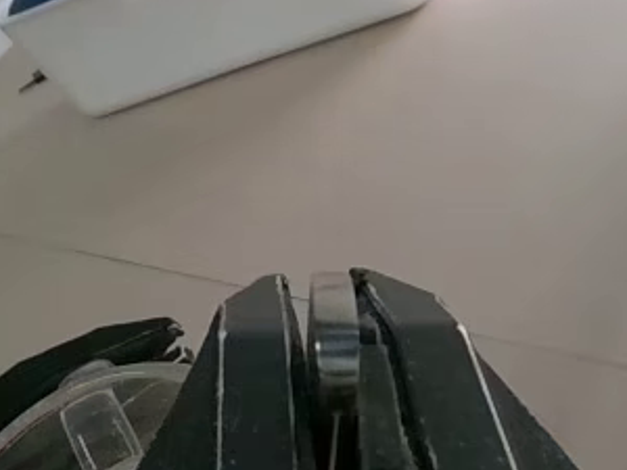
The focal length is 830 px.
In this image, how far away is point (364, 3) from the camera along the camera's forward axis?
42.8 cm

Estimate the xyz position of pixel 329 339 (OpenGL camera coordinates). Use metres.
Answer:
(0.001, -0.009, -0.073)

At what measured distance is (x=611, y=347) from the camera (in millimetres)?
233

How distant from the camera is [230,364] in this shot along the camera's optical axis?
7.5 centimetres

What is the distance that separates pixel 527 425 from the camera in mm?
69

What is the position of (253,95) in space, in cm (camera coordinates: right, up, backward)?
(-3.2, 7.6, -44.4)

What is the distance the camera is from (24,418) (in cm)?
15.8

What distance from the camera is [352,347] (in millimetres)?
73

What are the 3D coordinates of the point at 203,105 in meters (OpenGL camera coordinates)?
(-0.062, 0.074, -0.464)

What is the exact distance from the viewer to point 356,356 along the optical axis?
73 mm

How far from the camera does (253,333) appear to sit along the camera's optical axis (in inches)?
3.11

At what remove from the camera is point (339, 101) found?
398 millimetres
